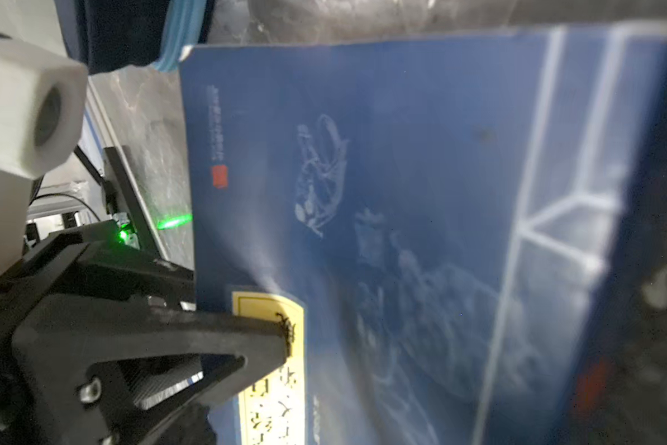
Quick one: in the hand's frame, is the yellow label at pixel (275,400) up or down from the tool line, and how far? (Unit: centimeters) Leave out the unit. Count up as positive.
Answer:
-4.5
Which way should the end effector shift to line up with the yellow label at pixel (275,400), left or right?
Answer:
left
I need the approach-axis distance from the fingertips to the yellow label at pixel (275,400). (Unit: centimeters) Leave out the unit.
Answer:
4.2
